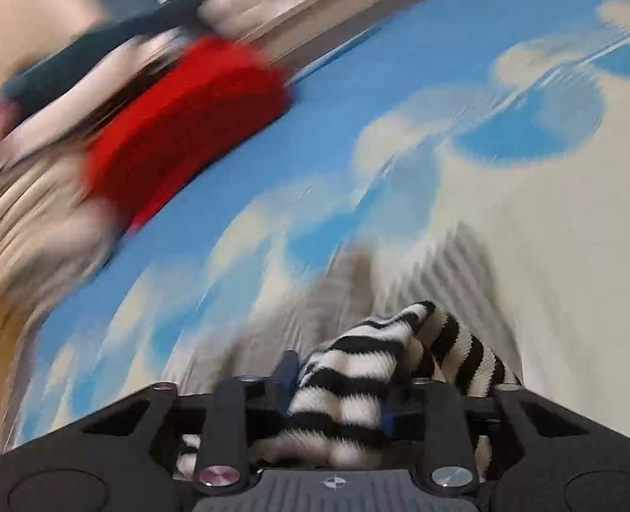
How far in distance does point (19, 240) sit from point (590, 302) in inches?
52.42

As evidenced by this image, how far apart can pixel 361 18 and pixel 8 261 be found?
1.369m

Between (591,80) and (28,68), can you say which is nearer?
(591,80)

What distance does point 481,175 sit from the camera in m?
0.455

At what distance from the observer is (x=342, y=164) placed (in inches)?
25.19

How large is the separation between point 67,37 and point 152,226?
91.9 centimetres

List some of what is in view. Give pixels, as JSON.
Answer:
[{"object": "black-and-white striped garment", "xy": [361, 380]}]

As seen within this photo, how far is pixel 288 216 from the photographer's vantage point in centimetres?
63.5

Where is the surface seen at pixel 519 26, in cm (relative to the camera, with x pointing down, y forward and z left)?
(-46.8, 62.6, -40.2)

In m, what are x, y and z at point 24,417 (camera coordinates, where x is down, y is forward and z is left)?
(0.429, 0.808, 0.804)

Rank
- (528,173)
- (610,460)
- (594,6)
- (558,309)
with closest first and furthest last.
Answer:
(610,460)
(558,309)
(528,173)
(594,6)

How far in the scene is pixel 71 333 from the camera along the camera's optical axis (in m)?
0.898

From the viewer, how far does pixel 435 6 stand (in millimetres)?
898

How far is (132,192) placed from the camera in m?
0.977

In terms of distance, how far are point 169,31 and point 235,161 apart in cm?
46.0

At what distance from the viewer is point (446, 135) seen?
0.538 meters

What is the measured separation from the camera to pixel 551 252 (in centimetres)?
34.2
